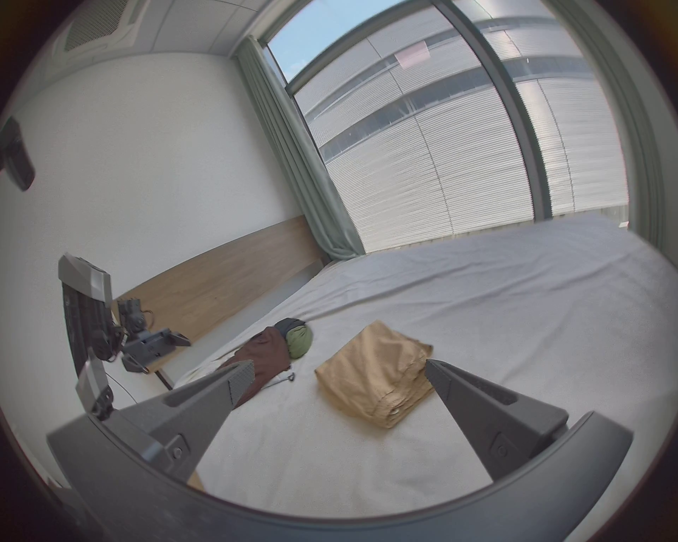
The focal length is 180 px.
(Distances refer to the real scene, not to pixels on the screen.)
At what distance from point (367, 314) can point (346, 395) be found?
0.35 m

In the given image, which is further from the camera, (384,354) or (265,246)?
(265,246)

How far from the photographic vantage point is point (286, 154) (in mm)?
1281

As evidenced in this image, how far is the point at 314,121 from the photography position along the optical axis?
1229mm

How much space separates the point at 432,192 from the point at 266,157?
132.6 centimetres

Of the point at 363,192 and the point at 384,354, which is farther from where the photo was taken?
the point at 363,192

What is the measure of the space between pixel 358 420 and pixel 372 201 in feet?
4.30

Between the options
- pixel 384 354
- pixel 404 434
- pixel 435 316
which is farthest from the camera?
pixel 435 316

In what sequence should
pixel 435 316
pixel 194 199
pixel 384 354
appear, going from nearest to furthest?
pixel 384 354, pixel 435 316, pixel 194 199

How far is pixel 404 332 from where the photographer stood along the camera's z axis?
48.8 cm

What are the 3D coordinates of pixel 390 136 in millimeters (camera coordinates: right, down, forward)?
(351, -911, 1036)

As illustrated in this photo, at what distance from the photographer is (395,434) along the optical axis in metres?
0.25

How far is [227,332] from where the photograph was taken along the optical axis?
0.91 m

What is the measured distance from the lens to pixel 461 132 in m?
0.81

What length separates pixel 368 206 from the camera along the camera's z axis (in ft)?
4.37

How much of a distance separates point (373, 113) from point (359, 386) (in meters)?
1.51

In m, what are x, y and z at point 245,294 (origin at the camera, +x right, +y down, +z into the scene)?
(-0.561, 0.137, 1.026)

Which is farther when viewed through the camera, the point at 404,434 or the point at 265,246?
the point at 265,246

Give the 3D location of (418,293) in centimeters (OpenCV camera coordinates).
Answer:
(29.6, 8.0, 63.8)

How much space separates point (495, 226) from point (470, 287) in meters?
0.79

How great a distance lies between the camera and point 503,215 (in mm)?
885

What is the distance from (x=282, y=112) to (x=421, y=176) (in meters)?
1.20

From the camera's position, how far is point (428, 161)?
3.261ft
